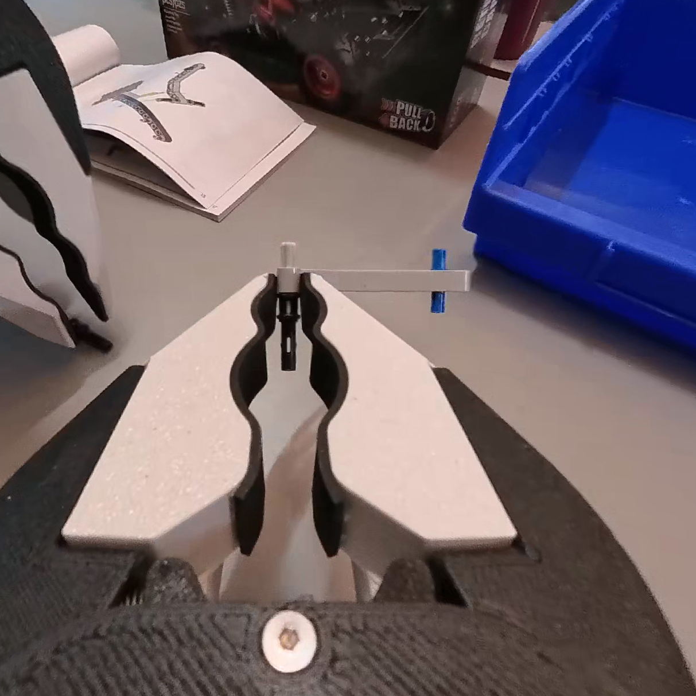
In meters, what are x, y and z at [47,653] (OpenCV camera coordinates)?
(-0.032, 0.032, 0.047)

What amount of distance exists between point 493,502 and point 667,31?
452 mm

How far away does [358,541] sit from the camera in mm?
74

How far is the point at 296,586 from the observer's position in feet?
0.531

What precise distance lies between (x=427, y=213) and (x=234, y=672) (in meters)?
0.279

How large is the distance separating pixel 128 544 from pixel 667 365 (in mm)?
256

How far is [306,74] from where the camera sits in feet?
1.117

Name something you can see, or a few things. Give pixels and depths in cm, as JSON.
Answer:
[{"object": "blue bin", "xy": [668, 174], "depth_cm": 34.6}, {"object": "black pin", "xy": [288, 334], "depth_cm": 14.6}, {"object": "grey beam", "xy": [382, 279], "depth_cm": 17.3}, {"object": "blue pin", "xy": [439, 261], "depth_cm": 17.7}, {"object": "open instruction booklet", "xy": [191, 125], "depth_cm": 28.0}]

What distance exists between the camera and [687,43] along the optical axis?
0.370 metres

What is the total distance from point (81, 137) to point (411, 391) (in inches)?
6.36

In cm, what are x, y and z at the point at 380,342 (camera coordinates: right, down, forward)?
(0.6, -0.2, 10.3)

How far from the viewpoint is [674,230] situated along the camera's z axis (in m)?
0.308

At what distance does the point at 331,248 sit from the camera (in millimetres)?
264

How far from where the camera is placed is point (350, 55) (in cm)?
31.6

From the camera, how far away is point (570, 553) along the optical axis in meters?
0.068
